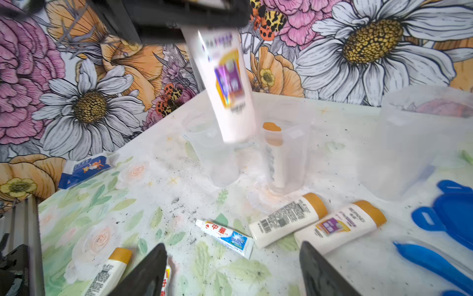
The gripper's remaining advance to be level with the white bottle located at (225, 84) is 7.8 centimetres.
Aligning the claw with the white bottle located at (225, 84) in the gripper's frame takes 0.7 centimetres left and 7.5 centimetres up.
